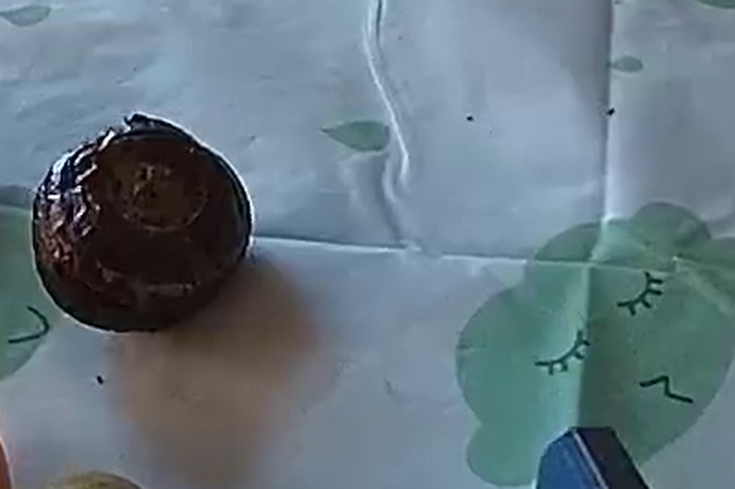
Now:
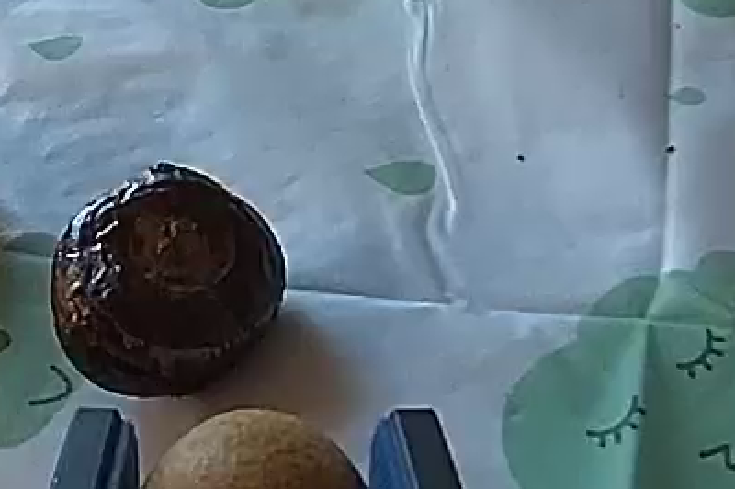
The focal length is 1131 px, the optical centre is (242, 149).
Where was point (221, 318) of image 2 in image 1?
[193, 257]
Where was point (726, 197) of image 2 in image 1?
[663, 155]
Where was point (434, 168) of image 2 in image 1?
[388, 127]
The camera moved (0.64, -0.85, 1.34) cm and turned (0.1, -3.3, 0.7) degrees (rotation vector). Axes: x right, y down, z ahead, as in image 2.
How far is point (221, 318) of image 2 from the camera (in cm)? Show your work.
Match in image 1: (193, 257)
Lens distortion: small
With the camera's turn undone = (193, 257) rotated by (-0.1, 3.3, -0.7) degrees = (260, 259)
Parallax in y = 259 - 318 = -59 px
Pixels from centre = 259 - 149 = 110 px
Depth = (focal length * move down - pixels from centre * move ahead) / parallax = (1131 * (-0.85) - 110 * 1.34) / (-59) = (-961.35 - 147.4) / (-59) = -1108.75 / (-59) = 18.8 cm
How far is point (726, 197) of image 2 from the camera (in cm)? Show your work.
Match in image 1: (663, 155)
Lens distortion: too large to triangulate
Estimated depth ~ 19.9 cm
